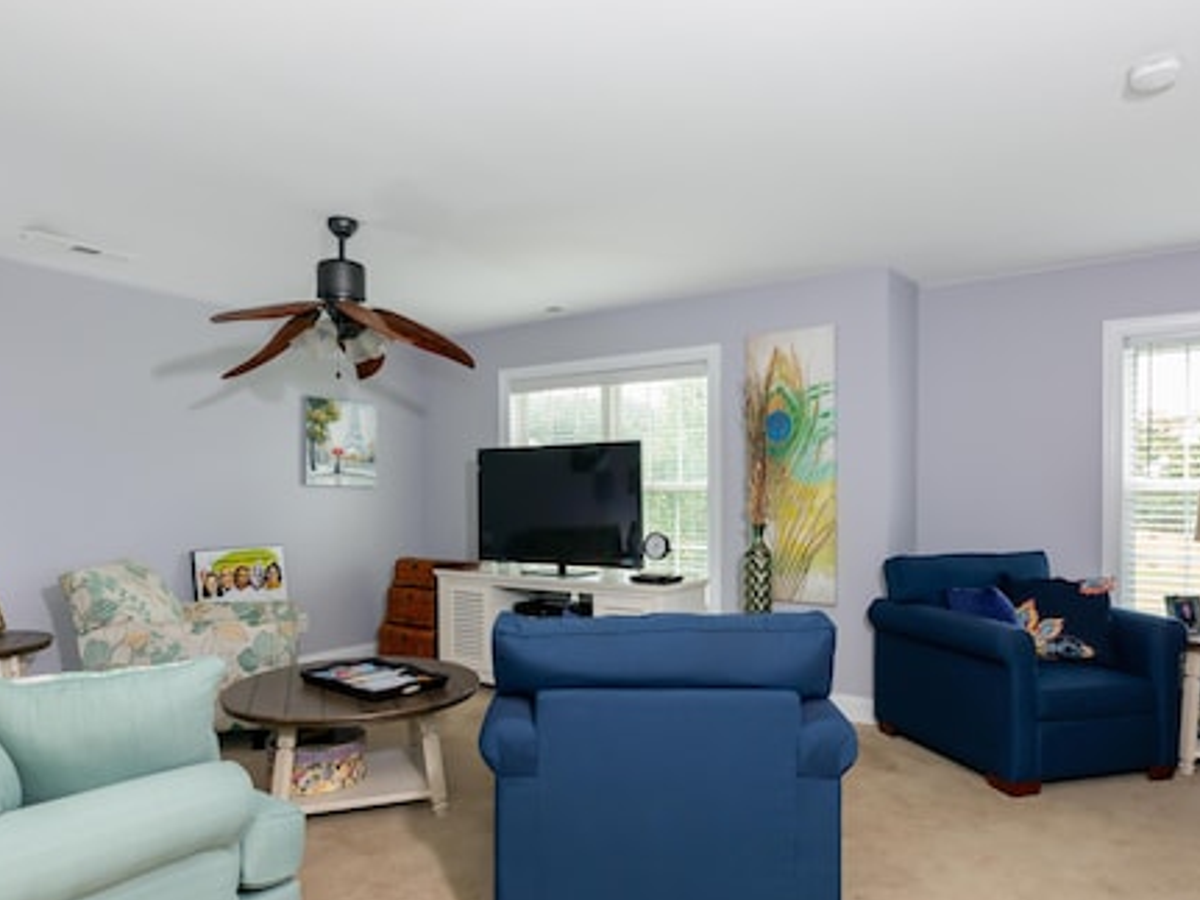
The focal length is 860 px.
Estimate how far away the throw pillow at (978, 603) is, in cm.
386.7
